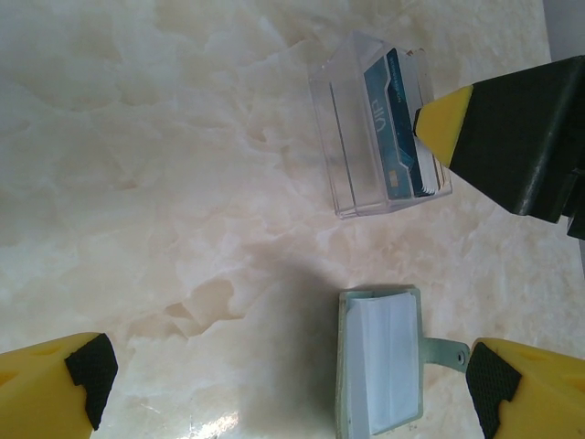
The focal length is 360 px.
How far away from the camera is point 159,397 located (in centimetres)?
18.2

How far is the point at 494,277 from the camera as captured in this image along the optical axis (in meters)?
0.382

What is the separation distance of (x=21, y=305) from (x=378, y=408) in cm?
22.6

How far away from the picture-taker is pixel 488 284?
1.230ft

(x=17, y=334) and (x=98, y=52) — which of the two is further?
(x=98, y=52)

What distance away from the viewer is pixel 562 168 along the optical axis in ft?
0.447

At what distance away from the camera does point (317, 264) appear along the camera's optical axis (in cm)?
24.8

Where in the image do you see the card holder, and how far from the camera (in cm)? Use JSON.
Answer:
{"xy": [379, 361], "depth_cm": 25.6}

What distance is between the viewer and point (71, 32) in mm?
174

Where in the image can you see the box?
(347, 137)

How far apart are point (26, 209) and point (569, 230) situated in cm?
23.1

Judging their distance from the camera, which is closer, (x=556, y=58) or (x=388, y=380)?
(x=388, y=380)

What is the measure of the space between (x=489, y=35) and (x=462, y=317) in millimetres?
336

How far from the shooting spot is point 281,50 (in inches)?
9.70

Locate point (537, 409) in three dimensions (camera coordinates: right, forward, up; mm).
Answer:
(49, 69, -36)

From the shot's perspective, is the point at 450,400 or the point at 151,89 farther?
the point at 450,400

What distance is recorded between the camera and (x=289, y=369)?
0.227 metres

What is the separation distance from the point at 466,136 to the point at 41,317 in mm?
202

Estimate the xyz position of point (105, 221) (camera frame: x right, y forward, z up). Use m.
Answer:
(-0.089, 0.175, 0.000)
